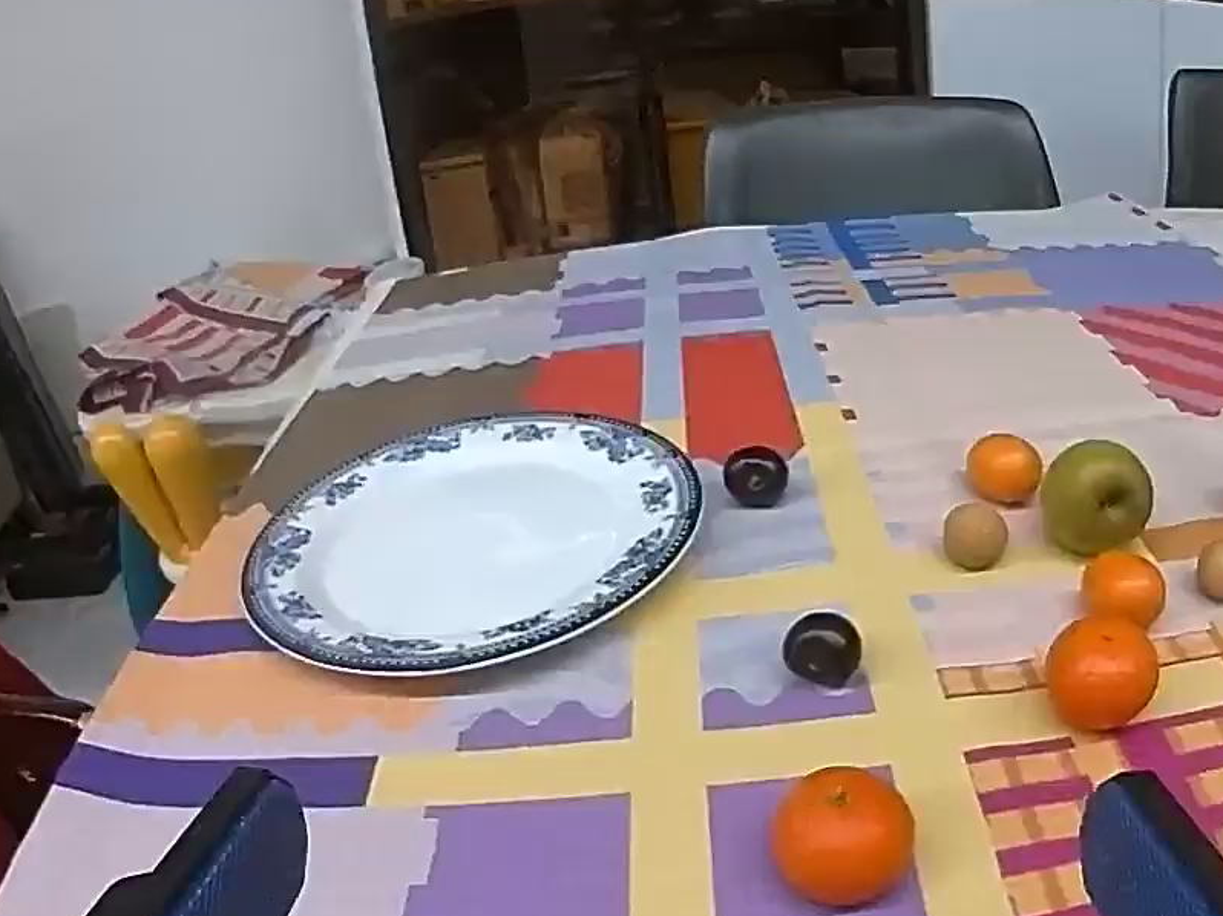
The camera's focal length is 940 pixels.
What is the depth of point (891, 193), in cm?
89.0
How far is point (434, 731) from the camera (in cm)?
33.5
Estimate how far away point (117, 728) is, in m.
0.339
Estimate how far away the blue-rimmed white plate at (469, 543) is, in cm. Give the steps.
True size ≈ 21.8 cm
Edges: (245, 610), (696, 477)
Apparent size = sqrt((696 - 245)^2 + (610 - 477)^2) = 470 px
Distance from the camera = focal length * true size / apparent size = 940 * 21.8 / 470 = 43.6 cm
